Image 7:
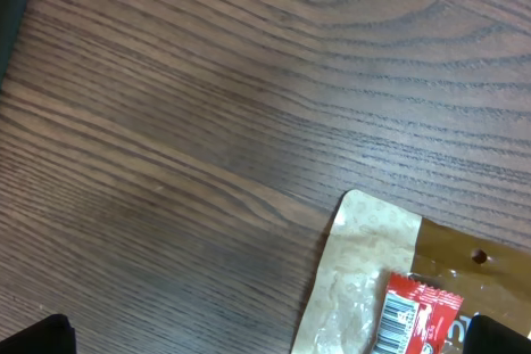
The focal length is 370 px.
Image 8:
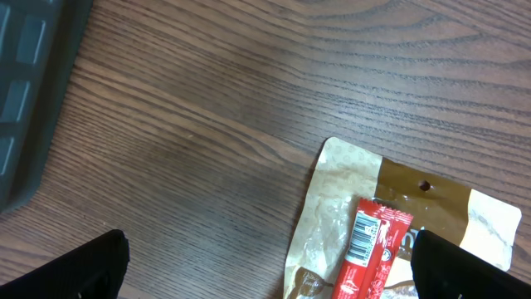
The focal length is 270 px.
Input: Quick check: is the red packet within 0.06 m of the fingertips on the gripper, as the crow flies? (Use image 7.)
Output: No
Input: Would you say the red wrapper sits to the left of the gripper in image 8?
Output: No
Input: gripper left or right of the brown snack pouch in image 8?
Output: Left
